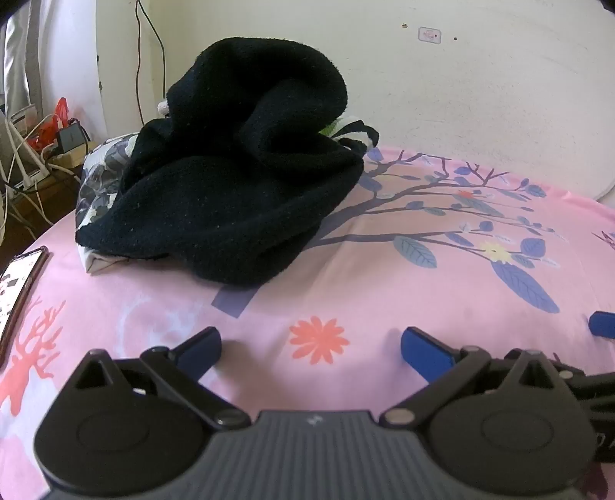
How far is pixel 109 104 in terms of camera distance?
407 millimetres

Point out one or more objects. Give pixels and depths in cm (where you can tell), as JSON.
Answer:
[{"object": "phone", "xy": [19, 292]}, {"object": "power strip", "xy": [36, 174]}, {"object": "cream wall", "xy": [462, 96], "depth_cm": 32.7}, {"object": "crumpled black fleece garment", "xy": [238, 172], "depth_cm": 16.8}, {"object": "pink floral bedsheet", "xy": [384, 276], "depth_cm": 17.8}]

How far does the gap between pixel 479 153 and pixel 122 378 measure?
0.484 m

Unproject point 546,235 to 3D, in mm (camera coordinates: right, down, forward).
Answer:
(254, -32, 233)

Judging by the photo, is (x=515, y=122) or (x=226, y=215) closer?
(x=226, y=215)

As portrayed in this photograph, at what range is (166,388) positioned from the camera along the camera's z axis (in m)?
0.068

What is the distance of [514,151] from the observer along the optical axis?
0.337 m

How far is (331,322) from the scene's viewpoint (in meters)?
0.149

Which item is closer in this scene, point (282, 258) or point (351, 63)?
point (282, 258)

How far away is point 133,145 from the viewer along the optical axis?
24.5 centimetres

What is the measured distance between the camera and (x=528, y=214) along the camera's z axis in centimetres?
27.5

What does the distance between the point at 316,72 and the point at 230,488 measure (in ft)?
0.703

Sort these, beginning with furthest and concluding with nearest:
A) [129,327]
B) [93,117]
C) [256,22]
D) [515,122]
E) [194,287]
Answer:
[93,117] → [256,22] → [515,122] → [194,287] → [129,327]

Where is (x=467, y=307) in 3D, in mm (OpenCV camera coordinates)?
(93, 26, 153)

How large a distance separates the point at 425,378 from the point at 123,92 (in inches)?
26.97

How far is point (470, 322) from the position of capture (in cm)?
14.4

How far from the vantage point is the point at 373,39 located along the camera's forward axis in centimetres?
32.3

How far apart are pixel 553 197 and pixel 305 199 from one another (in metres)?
0.438
